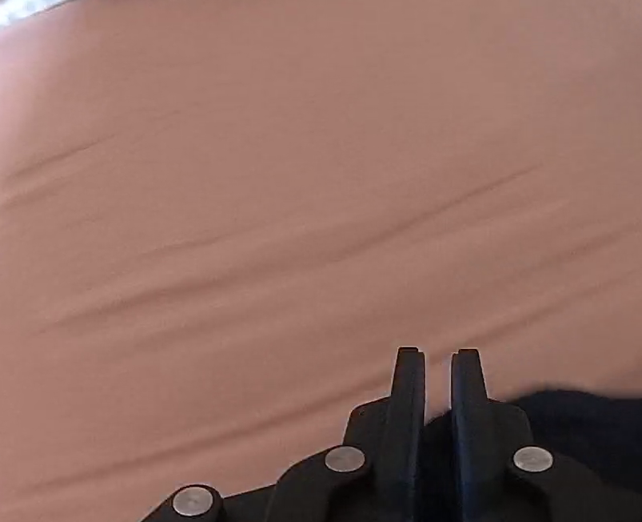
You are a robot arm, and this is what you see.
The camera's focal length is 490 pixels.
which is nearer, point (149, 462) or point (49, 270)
point (149, 462)
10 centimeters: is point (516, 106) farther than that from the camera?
yes
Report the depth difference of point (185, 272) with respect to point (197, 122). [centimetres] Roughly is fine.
-5 centimeters
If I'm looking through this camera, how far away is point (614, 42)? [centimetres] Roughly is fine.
24 centimeters
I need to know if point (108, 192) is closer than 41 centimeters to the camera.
yes
